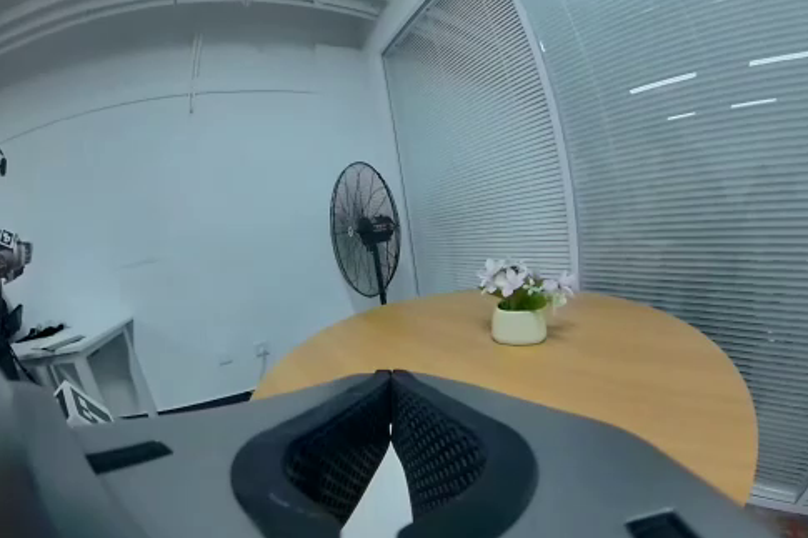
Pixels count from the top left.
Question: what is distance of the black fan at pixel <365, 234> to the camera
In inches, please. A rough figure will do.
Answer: It's about 57 inches away.

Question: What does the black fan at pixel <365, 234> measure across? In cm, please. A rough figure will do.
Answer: Around 39 centimetres, I'd say.

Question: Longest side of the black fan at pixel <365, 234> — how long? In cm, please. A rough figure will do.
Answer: It comes to about 79 centimetres.

